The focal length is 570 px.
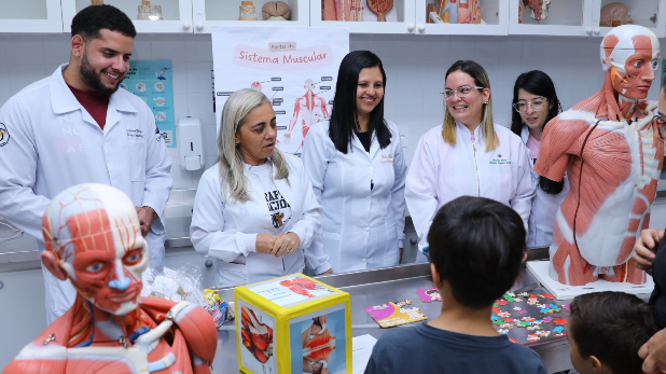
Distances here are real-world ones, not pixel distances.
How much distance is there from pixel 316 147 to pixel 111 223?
66.2 inches

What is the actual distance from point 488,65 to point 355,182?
1.61m

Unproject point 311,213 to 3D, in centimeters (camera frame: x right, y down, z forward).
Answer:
(-8, 10, 214)

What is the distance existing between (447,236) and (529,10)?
2565 millimetres

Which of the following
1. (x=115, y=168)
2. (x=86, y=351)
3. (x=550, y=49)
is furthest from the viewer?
(x=550, y=49)

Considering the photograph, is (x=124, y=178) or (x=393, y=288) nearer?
(x=393, y=288)

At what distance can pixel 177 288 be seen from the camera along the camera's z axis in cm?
140

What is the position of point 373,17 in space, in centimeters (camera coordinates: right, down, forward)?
(22, -91, 304)

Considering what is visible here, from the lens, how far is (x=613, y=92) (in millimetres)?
1675

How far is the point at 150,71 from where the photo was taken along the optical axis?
3013mm

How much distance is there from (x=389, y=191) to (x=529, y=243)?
26.1 inches

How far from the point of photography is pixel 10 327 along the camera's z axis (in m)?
2.47

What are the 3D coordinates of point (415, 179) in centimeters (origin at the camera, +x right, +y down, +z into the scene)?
(33, -3, 223)

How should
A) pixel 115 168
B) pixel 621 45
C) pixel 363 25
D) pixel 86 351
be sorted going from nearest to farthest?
pixel 86 351, pixel 621 45, pixel 115 168, pixel 363 25

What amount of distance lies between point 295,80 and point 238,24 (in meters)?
0.41

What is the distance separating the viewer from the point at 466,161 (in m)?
2.24

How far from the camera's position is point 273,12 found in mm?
2868

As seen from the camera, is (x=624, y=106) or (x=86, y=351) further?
(x=624, y=106)

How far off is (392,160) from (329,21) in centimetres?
83

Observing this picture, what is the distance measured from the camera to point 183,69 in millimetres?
3061

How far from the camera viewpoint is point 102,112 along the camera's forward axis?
7.17 feet

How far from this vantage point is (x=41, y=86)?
2106mm

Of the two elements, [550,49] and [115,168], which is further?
[550,49]
